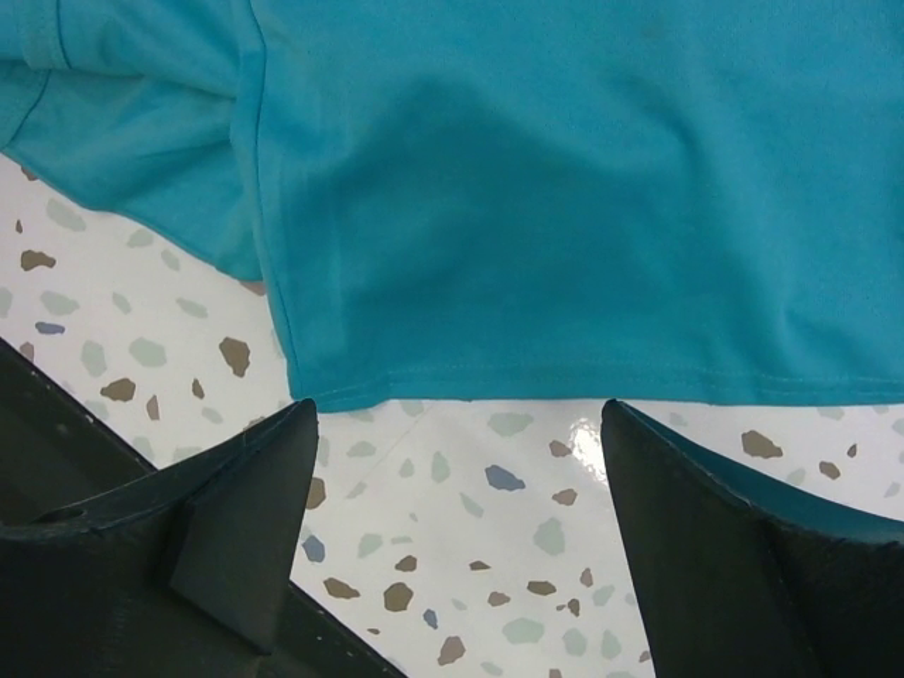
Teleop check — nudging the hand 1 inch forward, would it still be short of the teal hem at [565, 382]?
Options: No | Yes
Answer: Yes
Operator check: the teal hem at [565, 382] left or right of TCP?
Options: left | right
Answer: right
